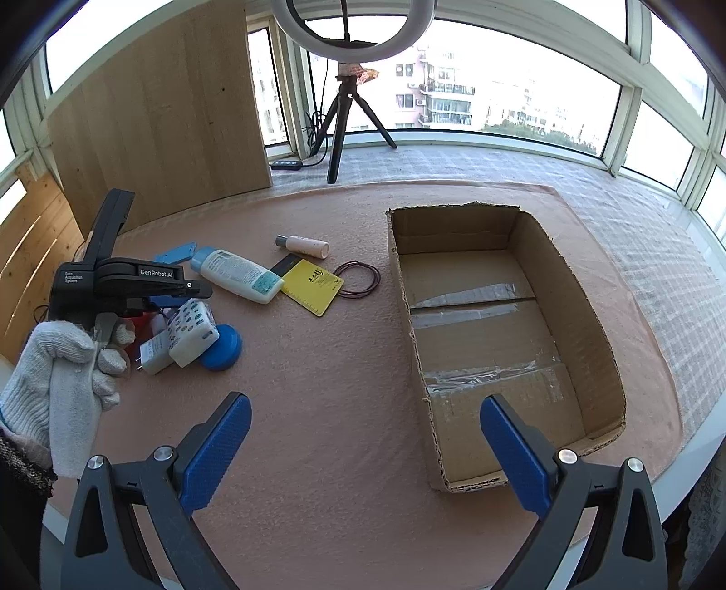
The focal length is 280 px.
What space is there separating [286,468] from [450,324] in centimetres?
19.8

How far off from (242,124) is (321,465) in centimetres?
49.8

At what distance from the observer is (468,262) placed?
11.97 inches

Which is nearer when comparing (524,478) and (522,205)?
(524,478)

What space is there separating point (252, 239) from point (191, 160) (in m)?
0.235

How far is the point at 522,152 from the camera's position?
529mm

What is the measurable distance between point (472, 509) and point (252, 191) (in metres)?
0.552

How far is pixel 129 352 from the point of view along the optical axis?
26.7 cm

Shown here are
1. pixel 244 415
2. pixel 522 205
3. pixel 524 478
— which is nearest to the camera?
pixel 524 478

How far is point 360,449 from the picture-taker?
20.7 centimetres

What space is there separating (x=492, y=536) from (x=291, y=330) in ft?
0.873

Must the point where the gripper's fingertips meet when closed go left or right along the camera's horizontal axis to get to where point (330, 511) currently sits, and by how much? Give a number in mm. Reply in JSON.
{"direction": "left", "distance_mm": 28}

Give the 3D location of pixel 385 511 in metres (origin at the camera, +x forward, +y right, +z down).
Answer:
(0.176, 0.016, 0.150)

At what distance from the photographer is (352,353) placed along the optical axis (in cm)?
25.6

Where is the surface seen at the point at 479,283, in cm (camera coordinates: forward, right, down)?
(28.6, 12.5, -3.4)

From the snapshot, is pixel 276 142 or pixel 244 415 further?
pixel 276 142

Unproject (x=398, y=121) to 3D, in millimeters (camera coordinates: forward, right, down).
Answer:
(514, 75, -433)

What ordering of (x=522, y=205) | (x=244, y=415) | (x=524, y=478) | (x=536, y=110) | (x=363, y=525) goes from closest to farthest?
(x=524, y=478), (x=244, y=415), (x=363, y=525), (x=522, y=205), (x=536, y=110)

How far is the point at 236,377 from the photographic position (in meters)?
0.247

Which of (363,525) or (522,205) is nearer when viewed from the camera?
(363,525)

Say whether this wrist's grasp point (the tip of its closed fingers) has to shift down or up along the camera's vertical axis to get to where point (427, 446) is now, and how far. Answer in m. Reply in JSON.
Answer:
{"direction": "down", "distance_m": 0.058}

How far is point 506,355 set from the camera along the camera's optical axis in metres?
0.239

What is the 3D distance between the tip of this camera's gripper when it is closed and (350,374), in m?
0.117

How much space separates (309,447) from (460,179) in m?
0.453

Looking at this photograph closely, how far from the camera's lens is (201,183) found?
0.417 m

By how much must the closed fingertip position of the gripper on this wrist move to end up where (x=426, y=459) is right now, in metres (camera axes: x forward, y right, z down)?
(0.066, 0.047, 0.077)

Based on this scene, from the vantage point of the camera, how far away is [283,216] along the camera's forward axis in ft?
1.267
